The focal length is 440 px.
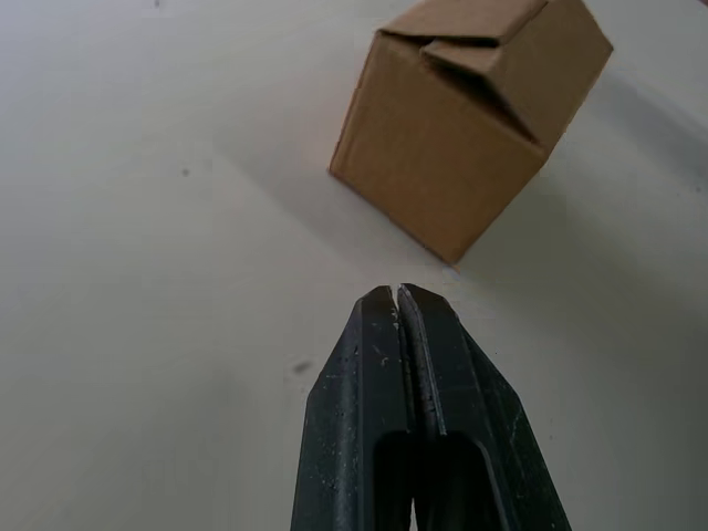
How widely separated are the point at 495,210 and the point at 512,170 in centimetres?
1.7

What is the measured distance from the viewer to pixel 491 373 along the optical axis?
0.067 m

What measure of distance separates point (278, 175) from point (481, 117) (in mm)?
83

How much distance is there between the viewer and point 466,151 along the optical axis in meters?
0.148

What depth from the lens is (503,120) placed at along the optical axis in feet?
0.450

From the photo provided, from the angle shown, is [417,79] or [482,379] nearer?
[482,379]

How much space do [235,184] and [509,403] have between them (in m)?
0.136

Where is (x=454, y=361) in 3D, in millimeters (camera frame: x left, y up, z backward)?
(-15, -15, -66)

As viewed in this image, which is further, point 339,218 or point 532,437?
point 339,218

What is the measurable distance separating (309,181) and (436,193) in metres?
0.053

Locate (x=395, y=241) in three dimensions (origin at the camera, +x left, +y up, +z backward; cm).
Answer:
(-1.7, 0.9, -18.2)

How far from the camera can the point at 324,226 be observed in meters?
0.174

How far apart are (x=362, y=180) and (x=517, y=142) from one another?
64mm

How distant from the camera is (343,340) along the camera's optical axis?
0.076m

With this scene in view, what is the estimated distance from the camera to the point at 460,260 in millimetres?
187

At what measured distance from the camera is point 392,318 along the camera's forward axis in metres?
0.078

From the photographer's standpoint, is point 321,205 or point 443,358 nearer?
point 443,358

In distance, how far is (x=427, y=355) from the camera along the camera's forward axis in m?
0.066

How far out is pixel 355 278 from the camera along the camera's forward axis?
0.167 meters

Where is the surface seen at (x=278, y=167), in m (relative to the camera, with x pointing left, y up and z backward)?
(0.032, 0.040, -0.180)

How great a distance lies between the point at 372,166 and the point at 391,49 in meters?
0.045
